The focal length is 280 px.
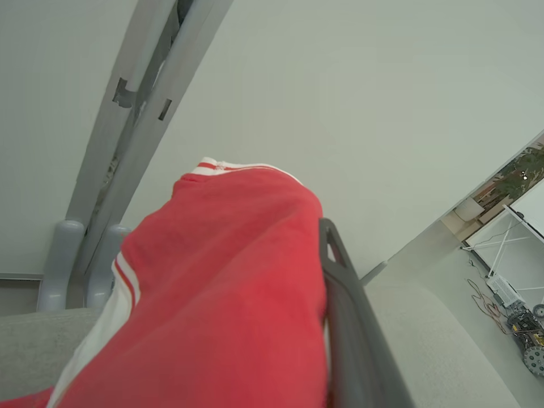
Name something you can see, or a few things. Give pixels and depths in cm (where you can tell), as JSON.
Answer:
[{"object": "clothing", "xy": [224, 294]}, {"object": "seat", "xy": [428, 335], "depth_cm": 59.9}]

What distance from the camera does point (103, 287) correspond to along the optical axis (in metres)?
0.585

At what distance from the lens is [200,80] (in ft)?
1.316

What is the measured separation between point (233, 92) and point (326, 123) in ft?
0.589

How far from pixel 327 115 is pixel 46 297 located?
1.972ft

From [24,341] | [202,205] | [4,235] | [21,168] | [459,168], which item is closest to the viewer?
[202,205]

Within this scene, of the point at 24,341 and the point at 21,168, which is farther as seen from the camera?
the point at 21,168

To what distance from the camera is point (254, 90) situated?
427mm

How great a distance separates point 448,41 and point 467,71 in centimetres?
10.1

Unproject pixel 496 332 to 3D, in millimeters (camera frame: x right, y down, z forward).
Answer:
(1762, 1020, 1952)

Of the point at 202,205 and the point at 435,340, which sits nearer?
the point at 202,205

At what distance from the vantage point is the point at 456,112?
22.83 inches

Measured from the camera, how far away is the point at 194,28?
355 mm

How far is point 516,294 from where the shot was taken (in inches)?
91.92

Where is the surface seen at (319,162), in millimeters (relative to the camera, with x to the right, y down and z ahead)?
(101, -86, 573)

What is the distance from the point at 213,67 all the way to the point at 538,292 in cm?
328.5

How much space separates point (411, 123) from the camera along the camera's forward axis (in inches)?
22.13

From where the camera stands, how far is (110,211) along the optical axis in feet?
1.668
